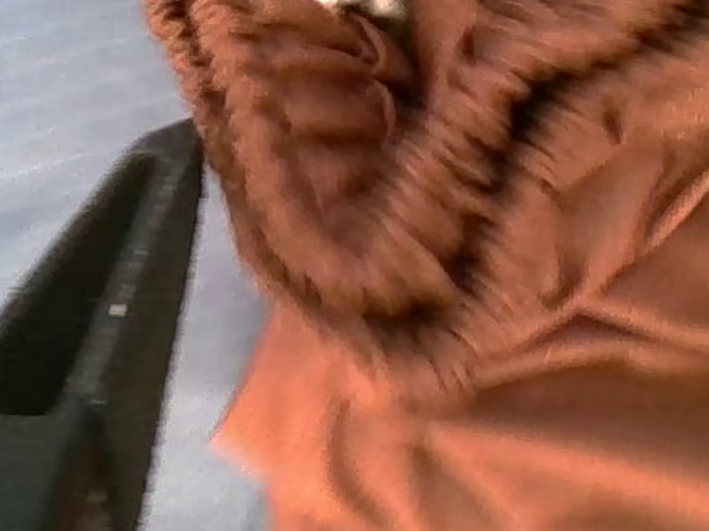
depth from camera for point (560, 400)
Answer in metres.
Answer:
Approximately 0.185 m.
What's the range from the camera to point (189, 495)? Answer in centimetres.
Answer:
Approximately 24.6 cm.
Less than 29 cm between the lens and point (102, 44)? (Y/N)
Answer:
Y.
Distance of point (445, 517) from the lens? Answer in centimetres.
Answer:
Approximately 19.3 cm.
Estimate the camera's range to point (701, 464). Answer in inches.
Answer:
Approximately 6.9 in.
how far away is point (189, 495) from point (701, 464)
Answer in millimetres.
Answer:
Approximately 134 mm.
